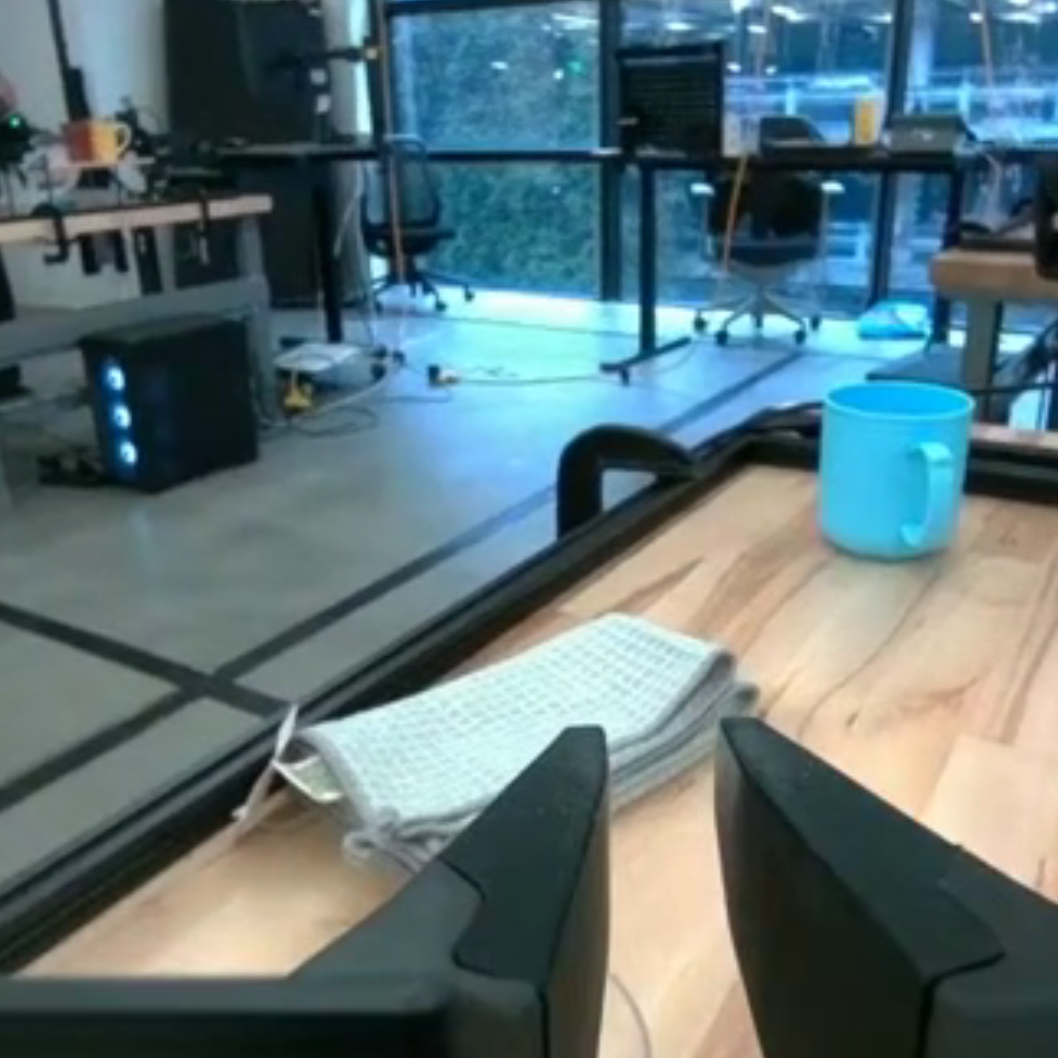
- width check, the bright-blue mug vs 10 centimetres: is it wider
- nope
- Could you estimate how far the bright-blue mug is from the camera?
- 59.6 centimetres
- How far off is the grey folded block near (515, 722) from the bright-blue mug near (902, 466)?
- 29.3 centimetres
